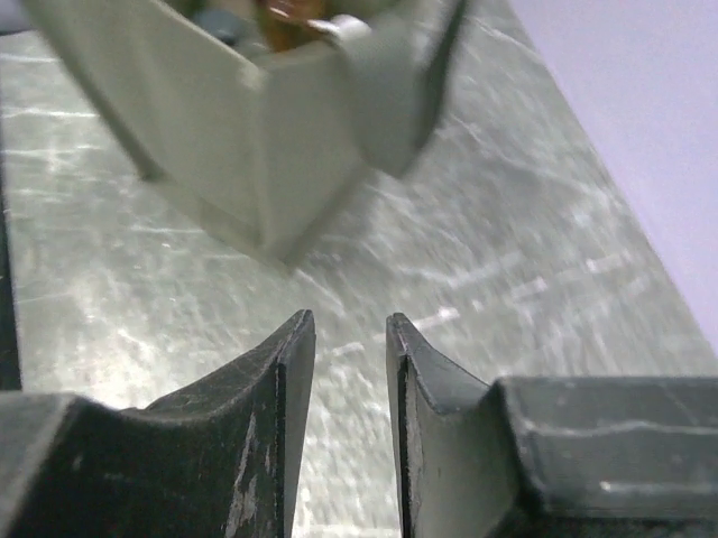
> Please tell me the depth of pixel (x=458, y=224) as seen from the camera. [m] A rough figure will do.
approximately 0.52 metres
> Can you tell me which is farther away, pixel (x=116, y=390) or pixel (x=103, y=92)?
pixel (x=103, y=92)
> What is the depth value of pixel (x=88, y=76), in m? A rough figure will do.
approximately 0.34 metres
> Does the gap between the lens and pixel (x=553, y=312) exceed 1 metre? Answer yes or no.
no
